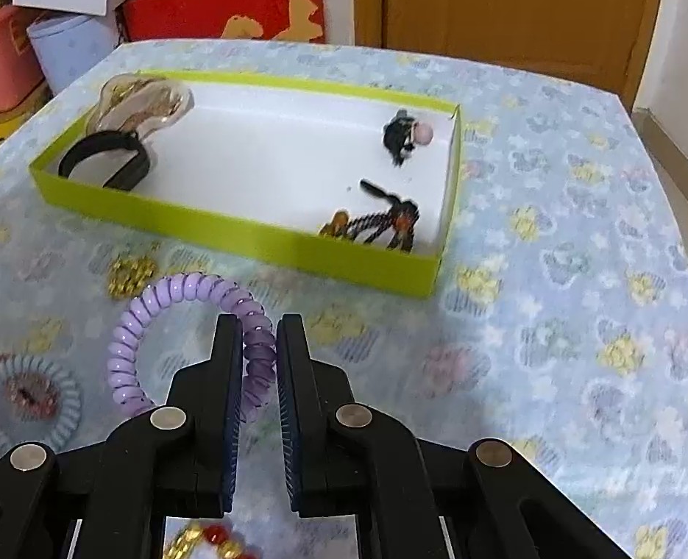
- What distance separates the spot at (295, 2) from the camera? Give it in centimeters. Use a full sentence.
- The spot at (295, 2) appears at a camera distance of 74.7 centimeters.
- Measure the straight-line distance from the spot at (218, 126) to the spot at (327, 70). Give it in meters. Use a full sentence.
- In the real scene, the spot at (218, 126) and the spot at (327, 70) are separated by 0.131 meters, point to point.
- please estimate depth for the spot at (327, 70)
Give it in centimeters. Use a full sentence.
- Seen from the camera, the spot at (327, 70) lies at a depth of 39.6 centimeters.
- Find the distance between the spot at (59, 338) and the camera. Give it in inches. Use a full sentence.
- The spot at (59, 338) is at a depth of 8.3 inches.
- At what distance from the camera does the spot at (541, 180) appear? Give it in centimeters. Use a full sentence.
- The spot at (541, 180) appears at a camera distance of 30.2 centimeters.
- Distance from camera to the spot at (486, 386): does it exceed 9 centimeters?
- yes
